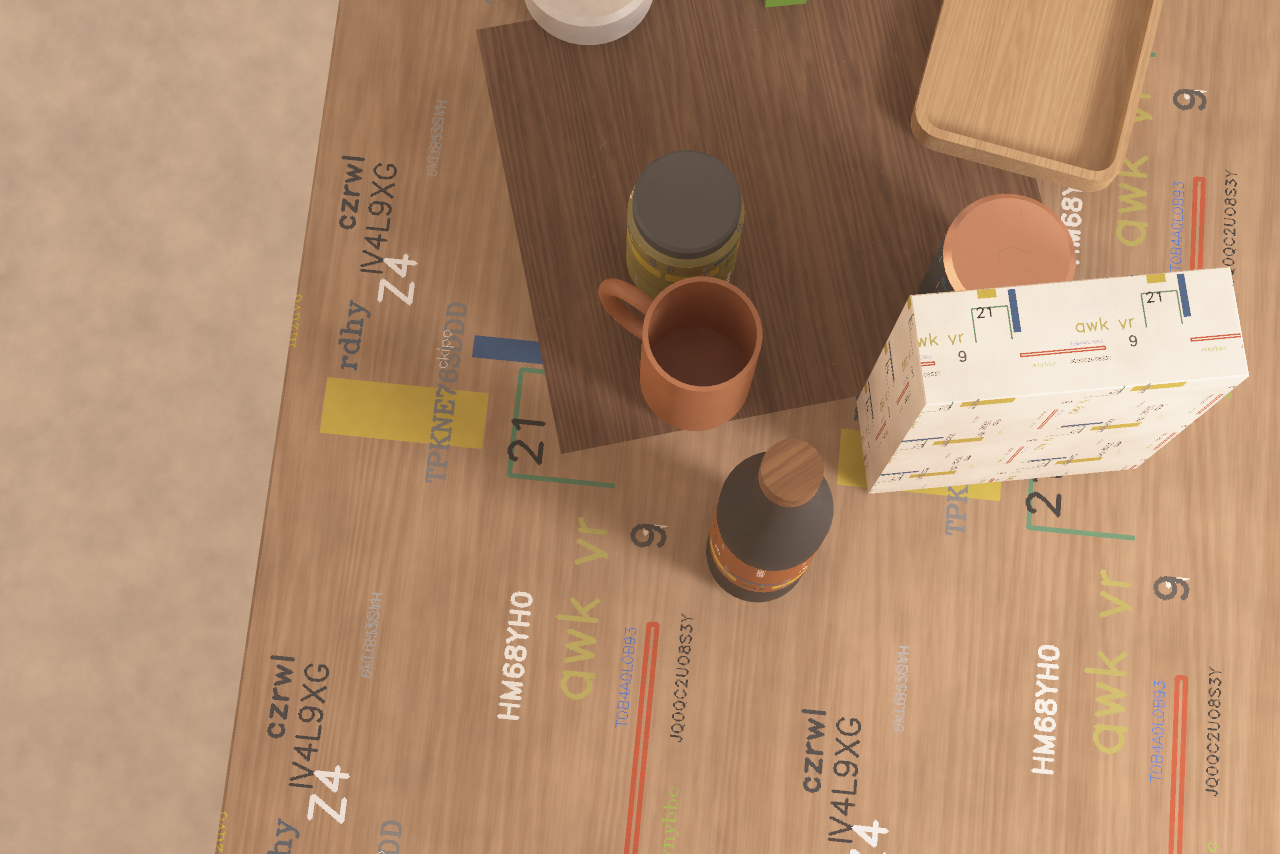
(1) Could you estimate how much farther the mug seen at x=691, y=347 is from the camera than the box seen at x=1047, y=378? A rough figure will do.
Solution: 22 cm
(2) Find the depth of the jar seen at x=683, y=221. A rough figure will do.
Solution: 111 cm
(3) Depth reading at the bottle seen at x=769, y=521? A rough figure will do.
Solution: 100 cm
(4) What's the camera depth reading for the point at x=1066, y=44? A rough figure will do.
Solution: 125 cm
